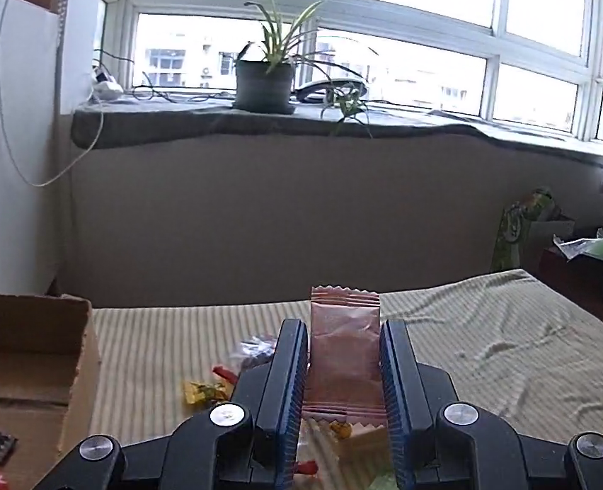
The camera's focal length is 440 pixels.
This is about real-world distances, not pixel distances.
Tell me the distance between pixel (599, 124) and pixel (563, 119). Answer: Roughly 0.25 meters
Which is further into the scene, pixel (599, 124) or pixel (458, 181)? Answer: Pixel (599, 124)
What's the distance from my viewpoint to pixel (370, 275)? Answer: Roughly 1.03 meters
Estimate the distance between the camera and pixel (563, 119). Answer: Roughly 1.96 meters
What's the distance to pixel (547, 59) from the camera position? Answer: Roughly 1.78 meters
